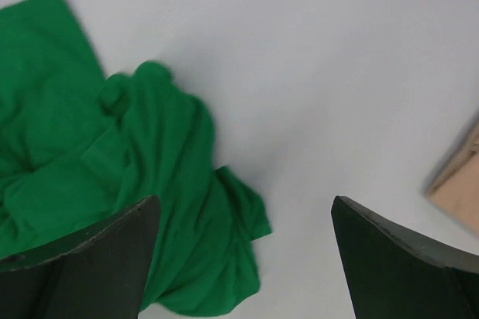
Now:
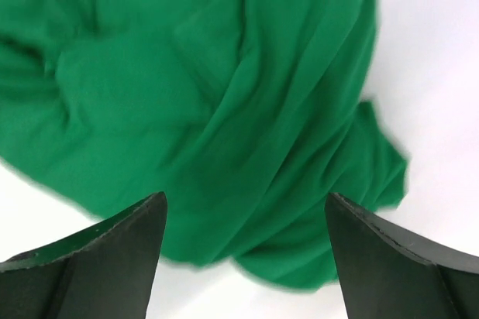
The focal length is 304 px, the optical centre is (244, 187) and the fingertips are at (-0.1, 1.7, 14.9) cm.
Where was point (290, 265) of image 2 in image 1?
[200, 294]
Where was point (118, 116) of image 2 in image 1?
[55, 220]
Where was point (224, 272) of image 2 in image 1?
[150, 313]
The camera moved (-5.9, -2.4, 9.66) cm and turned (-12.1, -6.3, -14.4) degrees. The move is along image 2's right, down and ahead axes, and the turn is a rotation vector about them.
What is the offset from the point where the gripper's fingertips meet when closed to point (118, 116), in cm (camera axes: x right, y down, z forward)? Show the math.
In image 1: (55, 220)
Lens distortion: small, but the shift is too small to rely on once the turn is undone
Depth by eye ≈ 21.2 cm
Right of the camera = (x - centre x) · depth / focal length = (118 - 244) · 21.2 / 304 = -8.8 cm
Down from the camera = (y - centre y) · depth / focal length = (116 - 187) · 21.2 / 304 = -5.0 cm
Offset = (right, down, depth) - fingertips = (-8.8, -5.0, 21.2) - (-0.1, 1.7, 14.9) = (-8.7, -6.7, 6.3) cm
Between the fingers? no
